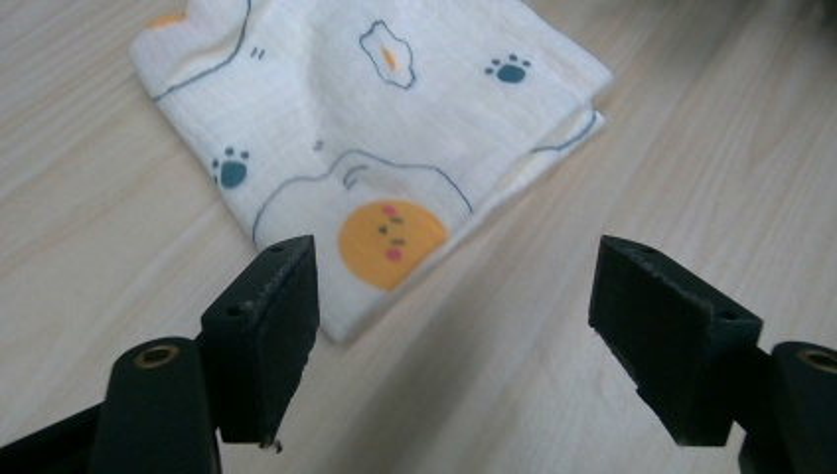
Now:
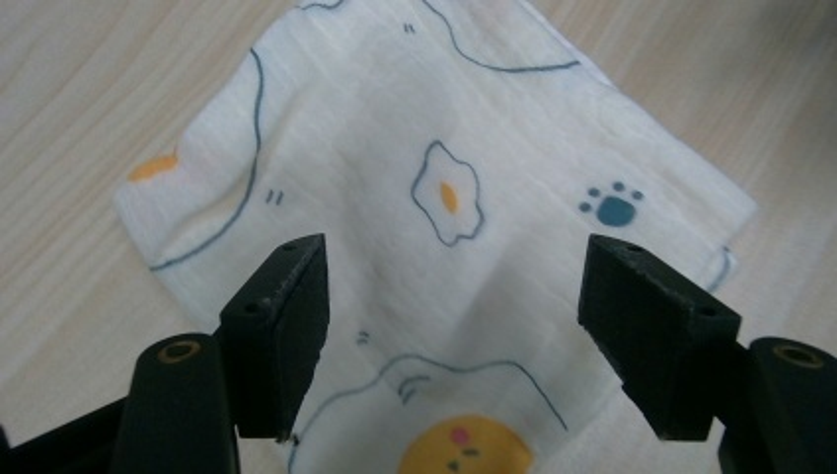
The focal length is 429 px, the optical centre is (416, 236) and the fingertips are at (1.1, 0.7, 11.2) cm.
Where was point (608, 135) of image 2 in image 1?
[506, 24]
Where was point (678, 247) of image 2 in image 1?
[555, 96]
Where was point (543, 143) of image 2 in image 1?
[460, 30]
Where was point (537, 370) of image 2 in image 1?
[451, 170]
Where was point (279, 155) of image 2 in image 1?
[264, 21]
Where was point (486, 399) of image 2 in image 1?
[412, 190]
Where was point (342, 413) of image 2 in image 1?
[298, 193]
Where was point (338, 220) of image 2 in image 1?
[304, 70]
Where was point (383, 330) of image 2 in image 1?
[334, 136]
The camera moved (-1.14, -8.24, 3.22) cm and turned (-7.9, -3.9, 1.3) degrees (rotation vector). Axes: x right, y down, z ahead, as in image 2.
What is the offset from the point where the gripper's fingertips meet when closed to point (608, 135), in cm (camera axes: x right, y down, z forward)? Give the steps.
Same point in image 1: (506, 24)
Lens distortion: small
Corrected for the turn = (506, 24) rotated by (7.9, 3.9, -1.3) degrees = (540, -63)
Disparity in y = -63 - 135 = -198 px
Pixels from centre = -63 - 236 = -299 px
Depth = (focal length × move down - pixels from centre × move ahead) / disparity = (429 × (-8.24) - (-299) × 3.22) / (-198) = (-3534.96 - (-962.78)) / (-198) = -2572.18 / (-198) = 13.0 cm
Right of the camera = (x - centre x) × depth / focal length = (608 - 416) × 13.0 / 429 = 5.8 cm
Down from the camera = (y - centre y) × depth / focal length = (135 - 236) × 13.0 / 429 = -3.1 cm
From the fingertips = (right, down, depth) - fingertips = (5.8, -3.1, 13.0) - (1.1, 0.7, 11.2) = (4.7, -3.8, 1.8) cm
Between the fingers? no
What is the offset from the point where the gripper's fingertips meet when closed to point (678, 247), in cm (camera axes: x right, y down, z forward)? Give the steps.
Same point in image 1: (555, 96)
Lens distortion: small
Corrected for the turn = (555, 96) rotated by (7.9, 3.9, -1.3) degrees = (593, 18)
Disparity in y = 18 - 247 = -229 px
Pixels from centre = 18 - 236 = -218 px
Depth = (focal length × move down - pixels from centre × move ahead) / disparity = (429 × (-8.24) - (-218) × 3.22) / (-229) = (-3534.96 - (-701.96)) / (-229) = -2833 / (-229) = 12.4 cm
Right of the camera = (x - centre x) × depth / focal length = (678 - 416) × 12.4 / 429 = 7.6 cm
Down from the camera = (y - centre y) × depth / focal length = (247 - 236) × 12.4 / 429 = 0.3 cm
From the fingertips = (right, down, depth) - fingertips = (7.6, 0.3, 12.4) - (1.1, 0.7, 11.2) = (6.5, -0.4, 1.2) cm
Between the fingers? no
